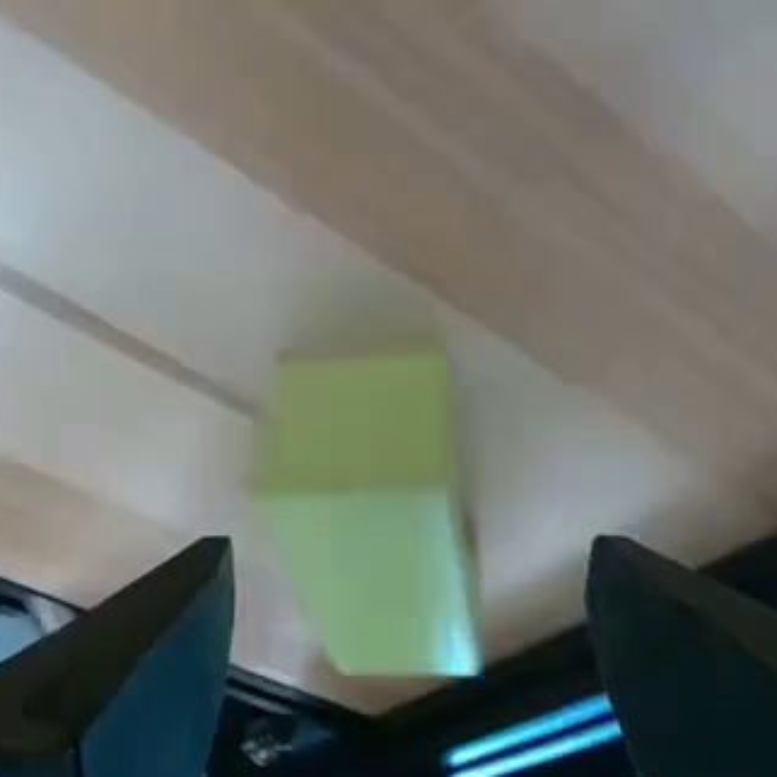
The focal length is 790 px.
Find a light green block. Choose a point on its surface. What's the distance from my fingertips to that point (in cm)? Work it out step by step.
Where the fingertips would meet: pixel (414, 574), depth ≈ 10.9 cm
Light green block: pixel (355, 457), depth ≈ 12.2 cm
Forward = object depth − fingertip depth = 12.2 − 10.9 = 1.3 cm
Right of the fingertips ≈ -0.8 cm
Down from the fingertips ≈ -1.6 cm
Distance = √(forward² + right² + down²) = √(1.3² + (-0.8)² + (-1.6)²) = 2.2 cm
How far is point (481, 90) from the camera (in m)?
0.101
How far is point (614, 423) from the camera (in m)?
0.144
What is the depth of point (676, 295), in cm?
12.1
